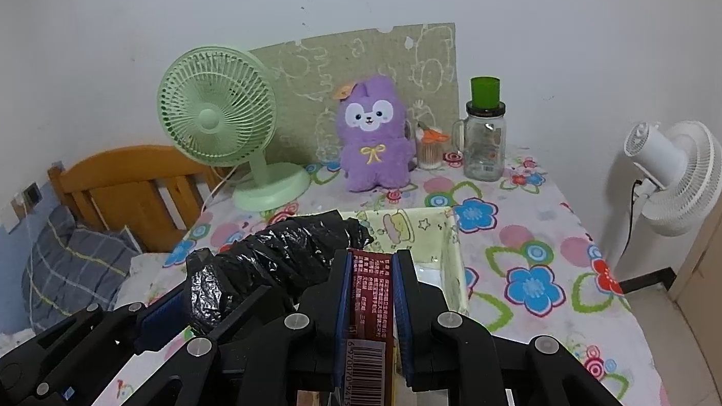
Please work out how wide the purple plush toy near (377, 151) is. Answer in a sentence.
The estimated width of the purple plush toy near (377, 151) is 12.3 centimeters.

Tell me how far it is between the purple plush toy near (377, 151) and the barcode near (363, 401). Answer in a sentence.
Between the purple plush toy near (377, 151) and the barcode near (363, 401), the distance is 49.6 centimeters.

